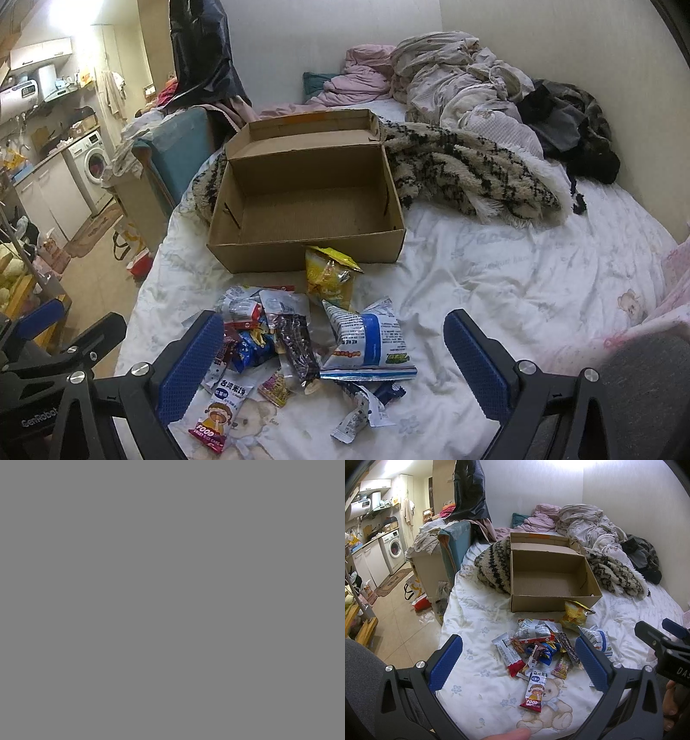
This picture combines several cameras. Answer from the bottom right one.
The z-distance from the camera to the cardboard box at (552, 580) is 49.6 centimetres.
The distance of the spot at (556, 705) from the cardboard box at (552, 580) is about 41.7 centimetres.
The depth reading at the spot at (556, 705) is 19.3 centimetres.
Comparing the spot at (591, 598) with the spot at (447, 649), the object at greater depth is the spot at (591, 598).
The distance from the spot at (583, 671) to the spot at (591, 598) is 21.4 centimetres.
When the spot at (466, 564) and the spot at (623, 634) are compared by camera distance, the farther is the spot at (466, 564).
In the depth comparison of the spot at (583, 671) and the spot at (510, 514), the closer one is the spot at (583, 671).
